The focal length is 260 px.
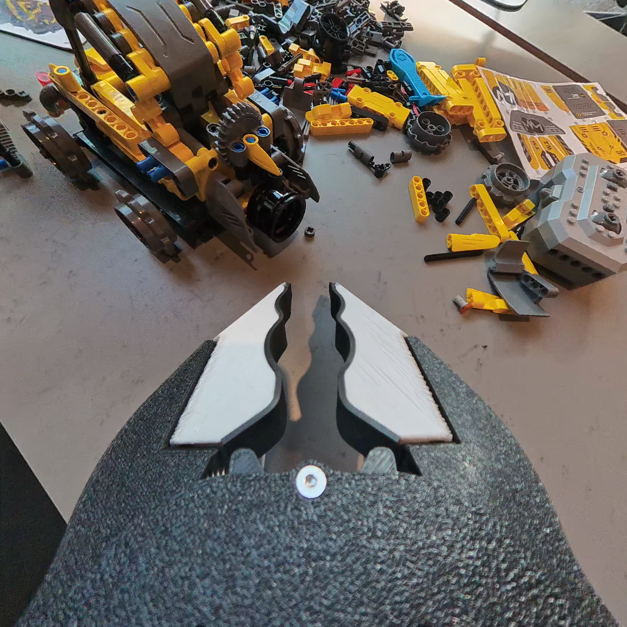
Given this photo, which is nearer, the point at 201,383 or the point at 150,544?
the point at 150,544

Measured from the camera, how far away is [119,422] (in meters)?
0.135

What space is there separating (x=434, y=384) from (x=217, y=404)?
0.062 metres

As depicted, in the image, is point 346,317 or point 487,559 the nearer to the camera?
point 487,559

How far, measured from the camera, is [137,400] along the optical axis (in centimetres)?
13.9

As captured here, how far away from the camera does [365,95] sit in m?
0.237

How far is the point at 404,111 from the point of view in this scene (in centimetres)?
23.6

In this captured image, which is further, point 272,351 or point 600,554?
point 600,554

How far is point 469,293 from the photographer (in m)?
0.184

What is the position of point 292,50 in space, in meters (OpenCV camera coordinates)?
(-0.020, -0.248, 0.248)

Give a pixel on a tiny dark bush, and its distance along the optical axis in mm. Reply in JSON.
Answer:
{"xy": [309, 232], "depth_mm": 189}

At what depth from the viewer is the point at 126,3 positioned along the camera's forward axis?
106mm

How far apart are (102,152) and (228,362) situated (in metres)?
0.174

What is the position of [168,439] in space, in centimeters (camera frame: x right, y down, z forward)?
(-3.5, 3.0, 6.3)

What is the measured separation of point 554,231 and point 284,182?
18.4 cm

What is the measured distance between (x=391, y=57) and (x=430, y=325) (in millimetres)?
275

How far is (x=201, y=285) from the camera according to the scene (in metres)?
0.166

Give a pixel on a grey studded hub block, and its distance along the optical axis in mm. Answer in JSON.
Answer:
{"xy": [583, 217], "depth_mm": 176}

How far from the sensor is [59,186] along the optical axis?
177 millimetres
